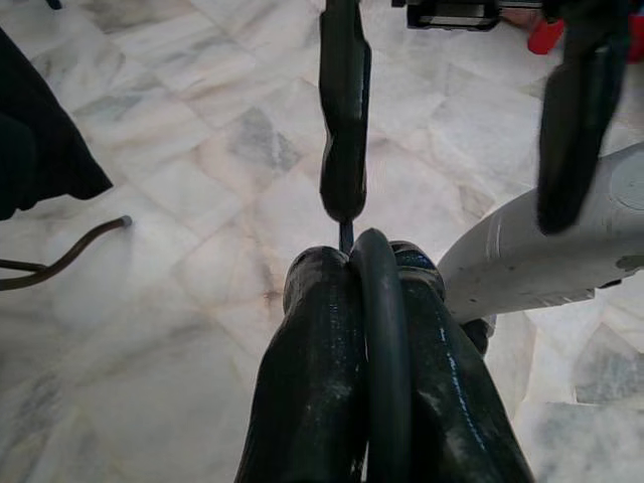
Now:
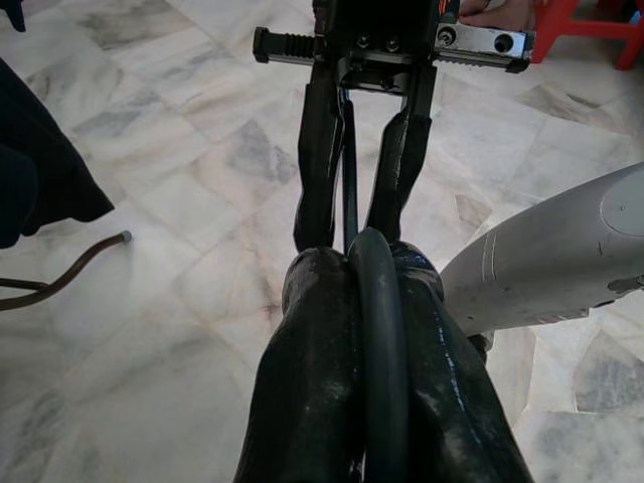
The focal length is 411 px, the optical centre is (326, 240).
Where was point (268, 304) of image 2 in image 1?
[268, 291]
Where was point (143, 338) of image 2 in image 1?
[142, 323]
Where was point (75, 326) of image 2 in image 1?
[74, 310]
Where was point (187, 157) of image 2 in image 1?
[189, 143]
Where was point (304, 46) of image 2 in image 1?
moved
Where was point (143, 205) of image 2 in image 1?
[143, 190]
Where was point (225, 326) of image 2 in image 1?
[225, 312]
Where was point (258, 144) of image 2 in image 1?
[260, 131]
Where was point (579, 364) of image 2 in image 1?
[579, 356]
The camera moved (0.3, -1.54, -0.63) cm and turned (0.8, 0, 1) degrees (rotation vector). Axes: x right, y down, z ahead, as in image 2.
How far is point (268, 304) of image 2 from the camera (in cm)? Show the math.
Match in image 1: (268, 291)
Lens distortion: small
With the camera's turn undone = (268, 291) rotated by (-0.8, 0, -1) degrees = (269, 298)
Disparity in y = 298 - 304 = -6 px, too small to triangulate
Depth by eye ~ 92.7 cm
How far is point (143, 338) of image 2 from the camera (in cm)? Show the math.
Match in image 1: (142, 323)
Lens distortion: small
With the camera's turn undone = (142, 323) rotated by (-0.8, 0, -1) degrees = (143, 332)
Disparity in y = 332 - 338 = -6 px, too small to triangulate
Depth by eye ~ 91.7 cm
